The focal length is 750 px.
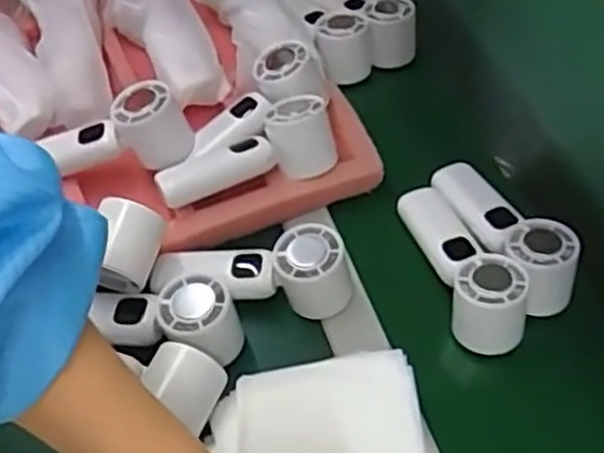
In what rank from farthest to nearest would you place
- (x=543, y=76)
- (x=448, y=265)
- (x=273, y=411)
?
(x=543, y=76), (x=448, y=265), (x=273, y=411)

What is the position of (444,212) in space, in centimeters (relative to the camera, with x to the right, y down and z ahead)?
(12.2, -1.2, 63.5)

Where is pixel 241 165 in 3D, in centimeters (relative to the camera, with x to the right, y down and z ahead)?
(-5.1, -5.1, 62.9)

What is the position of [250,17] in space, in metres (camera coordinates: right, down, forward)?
(-0.051, -0.207, 0.741)

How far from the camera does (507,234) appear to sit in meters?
0.59

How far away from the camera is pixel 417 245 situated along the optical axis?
628mm

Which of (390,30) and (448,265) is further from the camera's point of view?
(390,30)

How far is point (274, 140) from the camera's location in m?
0.63

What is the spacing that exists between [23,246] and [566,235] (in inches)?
15.66

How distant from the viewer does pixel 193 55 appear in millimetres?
701

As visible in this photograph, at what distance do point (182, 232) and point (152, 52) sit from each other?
8.26 inches

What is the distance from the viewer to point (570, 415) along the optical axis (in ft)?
1.81

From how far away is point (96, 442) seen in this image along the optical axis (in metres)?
0.37

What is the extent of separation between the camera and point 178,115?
0.64 metres

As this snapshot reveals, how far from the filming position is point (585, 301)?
0.60 metres

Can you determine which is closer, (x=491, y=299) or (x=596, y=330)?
(x=491, y=299)

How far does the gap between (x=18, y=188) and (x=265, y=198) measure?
0.31 m

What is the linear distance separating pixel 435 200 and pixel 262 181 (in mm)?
150

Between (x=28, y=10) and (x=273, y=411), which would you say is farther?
(x=28, y=10)

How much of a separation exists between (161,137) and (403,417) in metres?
0.30

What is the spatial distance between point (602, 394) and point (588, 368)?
2.2 cm

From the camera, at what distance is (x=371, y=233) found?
2.128 feet

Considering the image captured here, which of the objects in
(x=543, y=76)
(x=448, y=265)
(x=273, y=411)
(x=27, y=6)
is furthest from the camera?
(x=543, y=76)
